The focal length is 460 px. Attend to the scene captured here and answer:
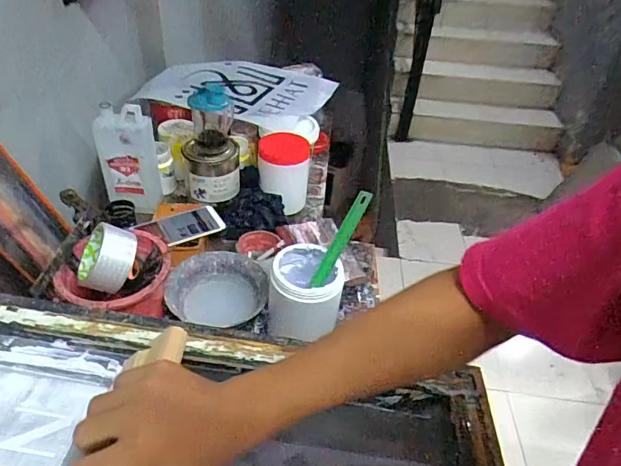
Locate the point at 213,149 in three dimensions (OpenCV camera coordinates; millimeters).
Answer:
(-183, -156, 844)

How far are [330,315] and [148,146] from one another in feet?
1.597

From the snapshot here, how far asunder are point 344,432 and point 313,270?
0.289m

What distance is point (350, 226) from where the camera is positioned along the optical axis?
0.613m

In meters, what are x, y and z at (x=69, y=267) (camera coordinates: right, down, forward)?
(-0.338, 0.048, 0.616)

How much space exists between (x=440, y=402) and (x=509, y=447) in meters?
1.150

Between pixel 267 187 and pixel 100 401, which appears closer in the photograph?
pixel 100 401

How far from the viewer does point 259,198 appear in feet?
2.998

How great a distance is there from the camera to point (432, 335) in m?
0.380

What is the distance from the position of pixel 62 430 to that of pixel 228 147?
1.894ft

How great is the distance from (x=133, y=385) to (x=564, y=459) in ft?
4.689

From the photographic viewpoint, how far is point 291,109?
102.7 centimetres

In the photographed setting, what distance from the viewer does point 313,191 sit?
1036 millimetres

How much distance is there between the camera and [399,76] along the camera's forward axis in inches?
106.29

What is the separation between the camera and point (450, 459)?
407 mm

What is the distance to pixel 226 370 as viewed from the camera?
44.9 centimetres

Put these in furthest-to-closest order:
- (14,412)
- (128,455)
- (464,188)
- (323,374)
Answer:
(464,188) > (14,412) > (323,374) > (128,455)

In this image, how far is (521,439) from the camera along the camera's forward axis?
1.391 m

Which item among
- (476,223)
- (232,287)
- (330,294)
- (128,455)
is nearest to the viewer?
(128,455)

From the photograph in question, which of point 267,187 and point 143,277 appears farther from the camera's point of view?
point 267,187

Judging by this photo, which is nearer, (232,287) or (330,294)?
(330,294)

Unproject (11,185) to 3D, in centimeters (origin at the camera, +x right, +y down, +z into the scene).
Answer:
(-45.4, -7.3, 66.0)

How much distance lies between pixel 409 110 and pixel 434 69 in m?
0.238
